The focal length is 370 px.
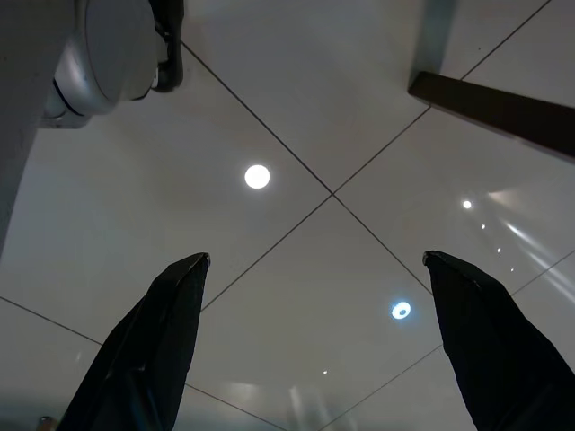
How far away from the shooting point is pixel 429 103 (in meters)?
0.591

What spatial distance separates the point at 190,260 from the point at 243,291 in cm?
69.8

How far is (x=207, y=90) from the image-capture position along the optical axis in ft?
1.888

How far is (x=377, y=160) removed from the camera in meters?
0.671

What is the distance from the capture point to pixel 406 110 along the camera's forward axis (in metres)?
0.632

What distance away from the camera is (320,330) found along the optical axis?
0.858m

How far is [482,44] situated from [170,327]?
2.282ft

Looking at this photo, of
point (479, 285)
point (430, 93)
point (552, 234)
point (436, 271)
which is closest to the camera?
point (479, 285)

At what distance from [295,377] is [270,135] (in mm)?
623

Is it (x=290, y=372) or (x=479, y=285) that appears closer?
(x=479, y=285)

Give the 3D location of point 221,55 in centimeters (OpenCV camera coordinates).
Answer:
(-10.1, -23.9, 55.6)

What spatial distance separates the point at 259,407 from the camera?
0.940 meters

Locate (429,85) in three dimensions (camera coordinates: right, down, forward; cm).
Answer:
(22.4, -19.8, 57.3)

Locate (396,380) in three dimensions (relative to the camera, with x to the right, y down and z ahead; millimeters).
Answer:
(291, 451, 964)

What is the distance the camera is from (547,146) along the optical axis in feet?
1.173

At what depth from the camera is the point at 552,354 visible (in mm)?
71

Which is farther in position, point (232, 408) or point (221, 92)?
point (232, 408)

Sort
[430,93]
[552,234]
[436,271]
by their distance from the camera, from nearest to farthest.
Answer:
[436,271] → [430,93] → [552,234]

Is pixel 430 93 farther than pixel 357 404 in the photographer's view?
No

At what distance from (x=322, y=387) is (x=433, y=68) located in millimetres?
792

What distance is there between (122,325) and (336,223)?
2.205 feet

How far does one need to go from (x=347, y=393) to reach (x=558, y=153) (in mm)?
835

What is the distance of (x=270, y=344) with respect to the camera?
85.4 centimetres
